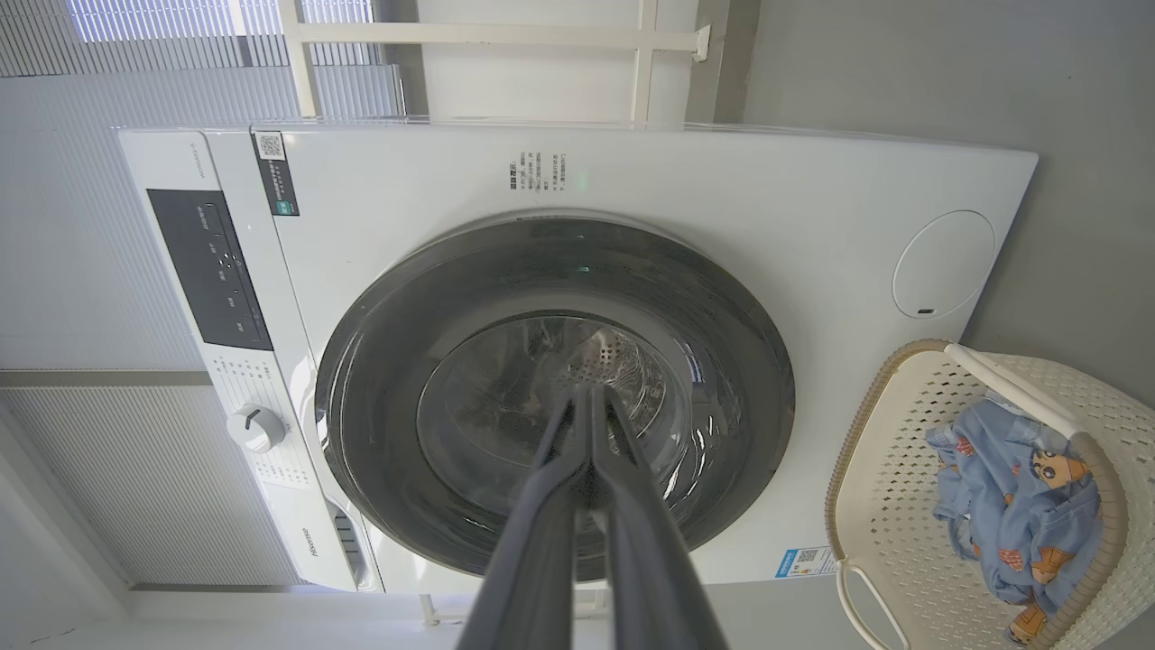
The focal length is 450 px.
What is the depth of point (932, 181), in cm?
38.4
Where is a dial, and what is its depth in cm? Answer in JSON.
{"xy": [254, 422], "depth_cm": 45.9}
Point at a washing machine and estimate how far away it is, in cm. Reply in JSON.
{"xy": [430, 272], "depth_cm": 34.1}
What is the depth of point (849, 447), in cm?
48.3
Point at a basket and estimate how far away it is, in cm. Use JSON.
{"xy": [936, 377], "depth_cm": 42.1}
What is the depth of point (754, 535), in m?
0.581
